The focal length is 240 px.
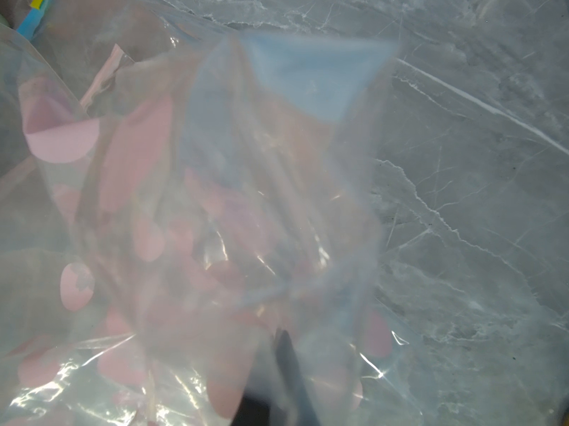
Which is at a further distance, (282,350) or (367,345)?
(367,345)

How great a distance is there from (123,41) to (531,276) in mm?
393

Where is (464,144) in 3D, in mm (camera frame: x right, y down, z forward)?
(153, -55, 209)

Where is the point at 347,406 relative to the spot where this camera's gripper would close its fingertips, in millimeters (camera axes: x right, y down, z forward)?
(46, 76, 74)

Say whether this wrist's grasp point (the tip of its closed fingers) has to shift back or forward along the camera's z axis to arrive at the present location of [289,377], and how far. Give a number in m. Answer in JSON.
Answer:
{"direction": "back", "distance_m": 0.026}

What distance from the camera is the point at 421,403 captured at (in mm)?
173

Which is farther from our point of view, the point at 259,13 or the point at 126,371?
the point at 259,13

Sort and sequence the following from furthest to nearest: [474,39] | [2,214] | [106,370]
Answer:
[474,39] → [2,214] → [106,370]

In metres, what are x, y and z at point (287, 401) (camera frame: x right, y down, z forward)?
(0.001, 0.046, 0.063)

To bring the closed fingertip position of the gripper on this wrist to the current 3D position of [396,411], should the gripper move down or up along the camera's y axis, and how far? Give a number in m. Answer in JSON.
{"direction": "down", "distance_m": 0.080}

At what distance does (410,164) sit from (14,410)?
336 mm

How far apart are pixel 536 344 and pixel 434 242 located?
0.095 meters

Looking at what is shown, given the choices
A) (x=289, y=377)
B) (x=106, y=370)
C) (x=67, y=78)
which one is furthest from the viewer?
(x=67, y=78)

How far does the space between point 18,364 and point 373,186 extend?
0.291 m

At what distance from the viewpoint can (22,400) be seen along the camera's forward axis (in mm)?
159

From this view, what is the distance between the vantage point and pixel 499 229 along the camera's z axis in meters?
0.197

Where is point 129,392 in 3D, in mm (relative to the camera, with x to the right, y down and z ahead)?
(-106, 114, 161)

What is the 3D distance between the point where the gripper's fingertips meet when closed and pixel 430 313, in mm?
143

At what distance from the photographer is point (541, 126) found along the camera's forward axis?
0.214 metres

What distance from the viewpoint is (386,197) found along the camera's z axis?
19.8 cm

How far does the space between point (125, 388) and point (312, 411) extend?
166 millimetres

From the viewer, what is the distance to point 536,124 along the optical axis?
21.4 cm

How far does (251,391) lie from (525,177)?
0.261 metres

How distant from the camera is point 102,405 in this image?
160mm

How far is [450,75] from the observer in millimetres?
220

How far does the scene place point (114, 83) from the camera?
0.207m

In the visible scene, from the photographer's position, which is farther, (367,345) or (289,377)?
(367,345)
